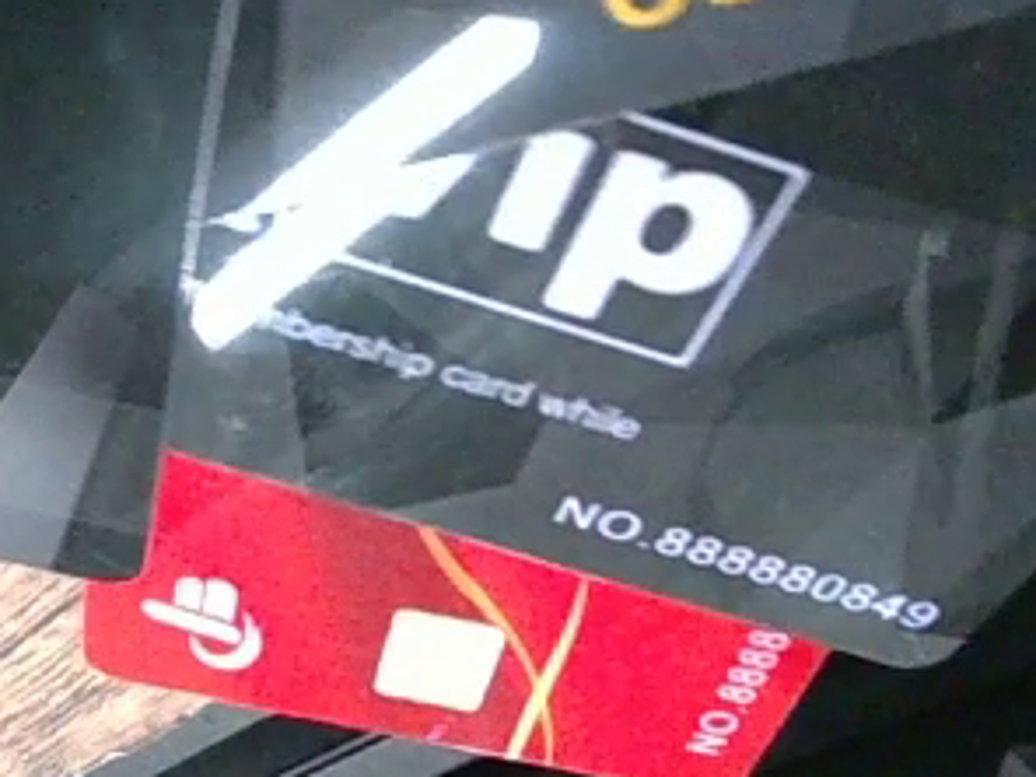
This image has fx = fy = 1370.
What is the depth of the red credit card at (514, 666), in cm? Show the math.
Physical size ≈ 4.9 cm
Endpoints: (149, 566), (770, 736)
Apparent size = sqrt((770 - 149)^2 + (736 - 566)^2) = 644 px
Distance = focal length * physical size / apparent size = 1370 * 4.9 / 644 = 10.4 cm
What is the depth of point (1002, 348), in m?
0.077
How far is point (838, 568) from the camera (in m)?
0.091
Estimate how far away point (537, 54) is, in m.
0.069
